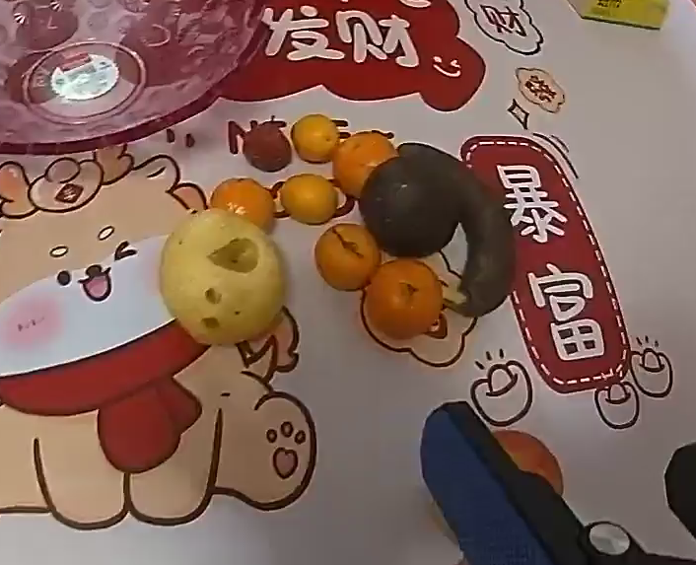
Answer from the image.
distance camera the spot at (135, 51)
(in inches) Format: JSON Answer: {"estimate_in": 17.1}
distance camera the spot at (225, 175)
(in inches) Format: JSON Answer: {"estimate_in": 15.7}
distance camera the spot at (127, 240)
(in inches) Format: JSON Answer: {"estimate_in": 14.1}
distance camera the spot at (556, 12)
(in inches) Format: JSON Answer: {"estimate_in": 23.7}
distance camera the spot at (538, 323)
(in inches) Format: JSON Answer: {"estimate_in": 15.6}
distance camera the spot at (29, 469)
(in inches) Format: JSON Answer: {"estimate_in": 11.0}
